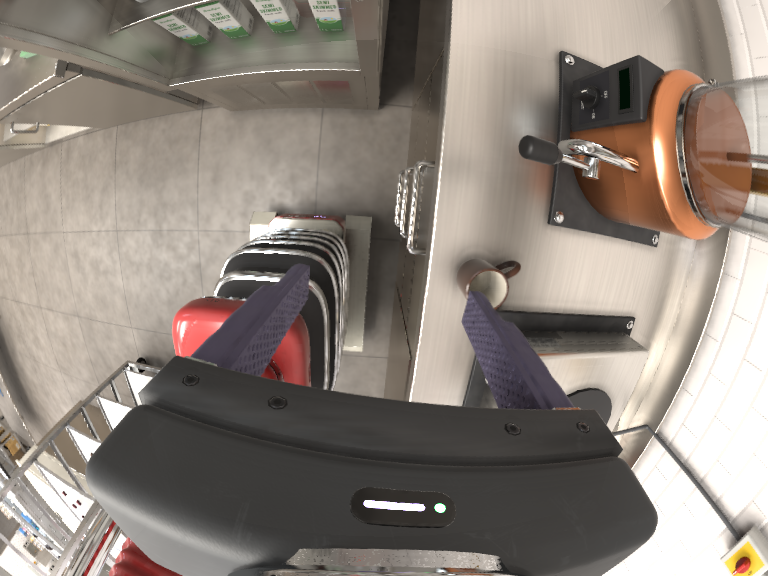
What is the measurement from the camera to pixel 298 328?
0.643m

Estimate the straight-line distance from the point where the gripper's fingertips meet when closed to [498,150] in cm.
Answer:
37.1

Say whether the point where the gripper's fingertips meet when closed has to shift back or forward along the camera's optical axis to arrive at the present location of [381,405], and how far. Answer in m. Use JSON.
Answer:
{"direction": "back", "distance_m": 0.134}

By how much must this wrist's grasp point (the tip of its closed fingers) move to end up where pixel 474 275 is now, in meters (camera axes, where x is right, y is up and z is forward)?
(0.126, 0.022, 0.229)

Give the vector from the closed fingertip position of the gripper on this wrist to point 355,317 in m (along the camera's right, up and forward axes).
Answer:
(-0.124, -0.121, 1.132)

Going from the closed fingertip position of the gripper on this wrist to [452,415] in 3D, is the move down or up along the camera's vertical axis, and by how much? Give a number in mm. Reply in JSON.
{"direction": "down", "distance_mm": 28}

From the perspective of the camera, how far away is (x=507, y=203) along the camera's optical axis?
47.4 cm

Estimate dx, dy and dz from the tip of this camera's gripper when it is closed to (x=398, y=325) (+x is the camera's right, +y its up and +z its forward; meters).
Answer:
(0.047, -0.124, 0.870)

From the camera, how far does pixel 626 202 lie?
0.356m

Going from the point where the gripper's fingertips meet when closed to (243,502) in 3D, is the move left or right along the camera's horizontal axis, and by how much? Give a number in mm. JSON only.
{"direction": "left", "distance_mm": 27}

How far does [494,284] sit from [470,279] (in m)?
0.077

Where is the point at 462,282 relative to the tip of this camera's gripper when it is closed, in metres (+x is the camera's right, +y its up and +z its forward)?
(0.116, 0.013, 0.260)

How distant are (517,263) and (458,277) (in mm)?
97

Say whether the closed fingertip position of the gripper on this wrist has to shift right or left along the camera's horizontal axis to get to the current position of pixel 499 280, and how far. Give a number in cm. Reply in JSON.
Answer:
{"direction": "right", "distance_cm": 17.7}

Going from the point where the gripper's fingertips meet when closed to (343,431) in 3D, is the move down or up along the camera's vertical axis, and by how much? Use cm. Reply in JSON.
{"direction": "down", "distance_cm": 2.7}

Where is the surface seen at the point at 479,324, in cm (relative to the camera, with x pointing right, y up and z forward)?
(5.5, -2.1, 17.7)

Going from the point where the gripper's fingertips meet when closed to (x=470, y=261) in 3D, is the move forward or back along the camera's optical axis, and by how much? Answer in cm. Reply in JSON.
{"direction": "forward", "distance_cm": 28.1}

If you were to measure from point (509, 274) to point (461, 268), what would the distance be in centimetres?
8.0

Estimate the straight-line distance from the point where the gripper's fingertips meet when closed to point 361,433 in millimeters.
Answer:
147

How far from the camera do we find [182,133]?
3.896 ft
